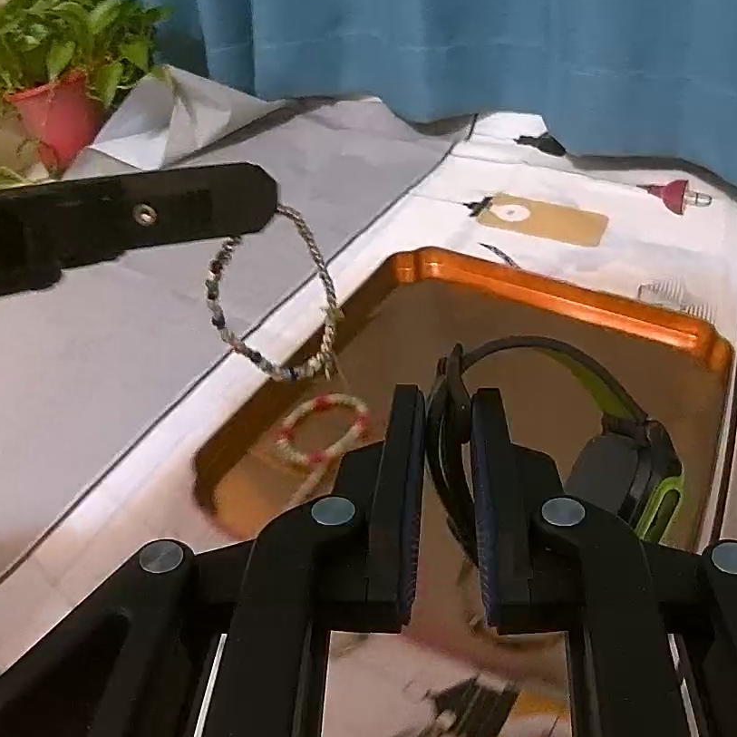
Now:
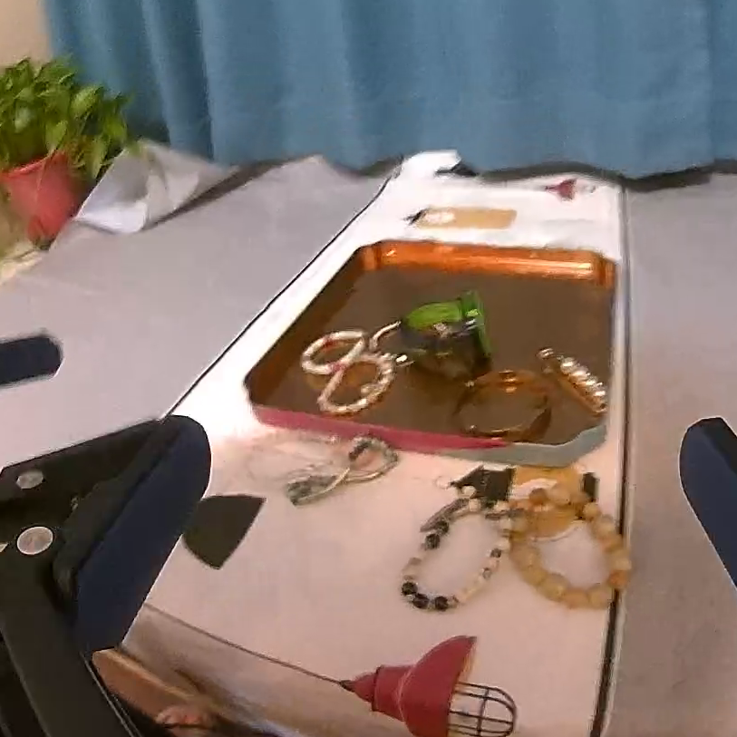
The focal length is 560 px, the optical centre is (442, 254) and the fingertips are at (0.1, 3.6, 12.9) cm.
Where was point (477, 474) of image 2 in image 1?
[465, 689]
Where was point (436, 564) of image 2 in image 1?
out of view
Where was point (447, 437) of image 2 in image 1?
[444, 616]
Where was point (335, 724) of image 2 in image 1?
out of view
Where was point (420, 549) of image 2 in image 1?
out of view
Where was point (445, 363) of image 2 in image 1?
[464, 484]
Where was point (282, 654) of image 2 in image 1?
out of view
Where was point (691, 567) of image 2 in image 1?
out of view
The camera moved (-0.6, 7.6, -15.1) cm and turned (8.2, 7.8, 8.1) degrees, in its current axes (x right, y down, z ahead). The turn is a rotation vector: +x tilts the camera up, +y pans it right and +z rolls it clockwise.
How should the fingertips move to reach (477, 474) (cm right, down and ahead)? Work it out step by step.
In image 1: (465, 689)
Lens distortion: too large to triangulate
Depth by eye ~ 30.8 cm
Right of the camera ~ 2.0 cm
Down from the camera ~ 12.8 cm
From the fingertips = (right, down, depth) - fingertips = (2.0, 12.8, 30.8) - (0.1, 3.6, 12.9) = (1.9, 9.2, 17.9) cm
Between the fingers? no
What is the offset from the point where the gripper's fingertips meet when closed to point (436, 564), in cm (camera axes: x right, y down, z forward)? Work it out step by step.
In image 1: out of view, so can't triangulate
Depth by eye ~ 25.2 cm
Right of the camera ~ -0.3 cm
Down from the camera ~ 15.7 cm
From the fingertips = (right, down, depth) - fingertips = (-0.3, 15.7, 25.2) - (0.1, 3.6, 12.9) = (-0.4, 12.1, 12.3) cm
Between the fingers? no
